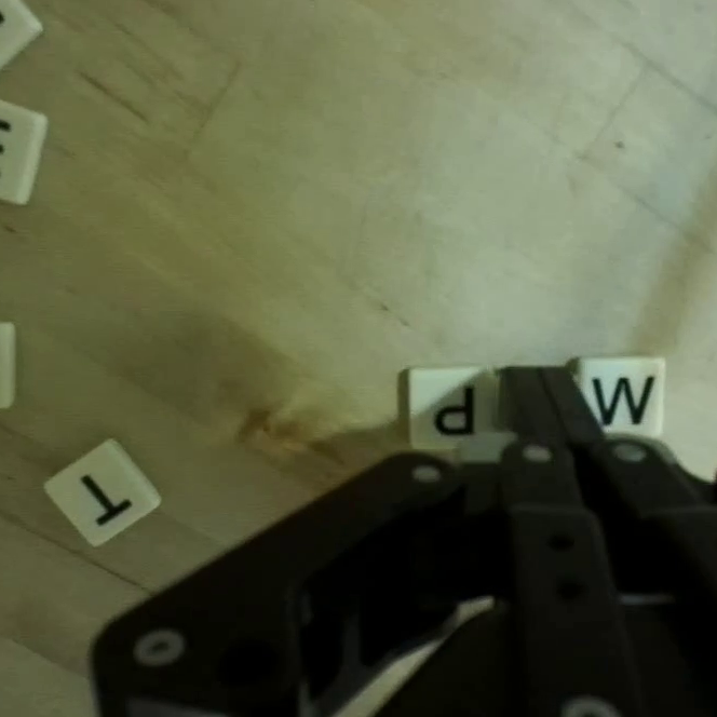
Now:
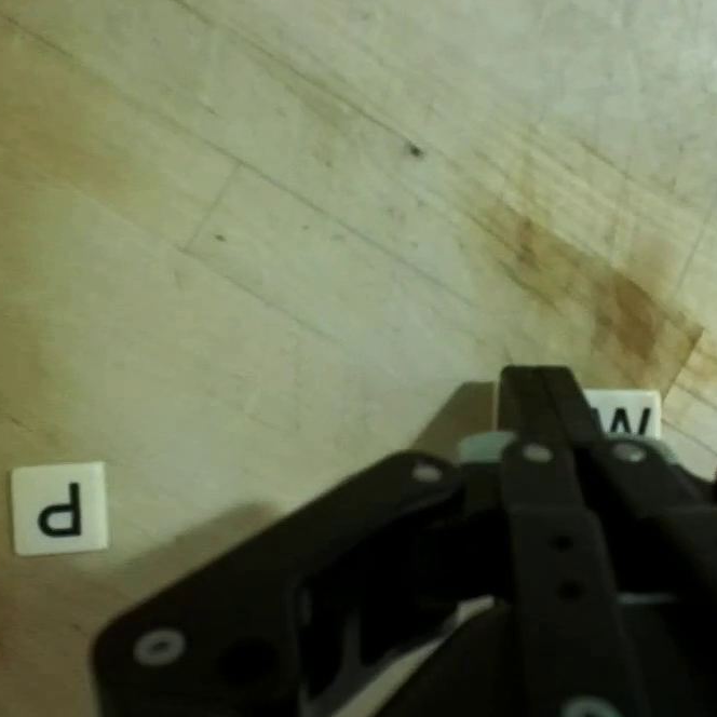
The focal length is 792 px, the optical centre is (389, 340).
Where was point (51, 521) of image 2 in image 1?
[446, 420]
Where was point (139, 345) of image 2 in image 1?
[529, 253]
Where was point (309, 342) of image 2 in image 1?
[696, 257]
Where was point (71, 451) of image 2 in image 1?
[457, 354]
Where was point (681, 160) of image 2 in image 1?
out of view
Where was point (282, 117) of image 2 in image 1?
[699, 13]
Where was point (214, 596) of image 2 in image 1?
on the gripper
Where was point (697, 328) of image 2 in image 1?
out of view
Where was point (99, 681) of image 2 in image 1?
on the gripper
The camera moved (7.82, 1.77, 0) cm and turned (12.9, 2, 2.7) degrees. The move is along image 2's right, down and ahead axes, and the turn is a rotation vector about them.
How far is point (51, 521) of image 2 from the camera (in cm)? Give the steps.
Same point in image 1: (446, 420)
Lens distortion: small
With the camera's turn undone = (446, 420) rotated by (-12.9, -2, -2.7) degrees = (429, 605)
Shift in x = 429 - 51 = 378 px
Pixels from centre = 429 - 389 = 40 px
Depth = (focal length * move right - pixels from centre * move ahead) / shift = (792 * 7.82 - 40 * 0) / 378 = (6193.44 - 0) / 378 = 6193.44 / 378 = 16.4 cm
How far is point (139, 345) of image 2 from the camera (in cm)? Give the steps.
Same point in image 1: (529, 253)
Lens distortion: small
With the camera's turn undone = (529, 253) rotated by (-12.9, -2, -2.7) degrees = (501, 426)
Shift in x = 501 - 139 = 362 px
Pixels from centre = 501 - 389 = 112 px
Depth = (focal length * move right - pixels from centre * move ahead) / shift = (792 * 7.82 - 112 * 0) / 362 = (6193.44 - 0) / 362 = 6193.44 / 362 = 17.1 cm
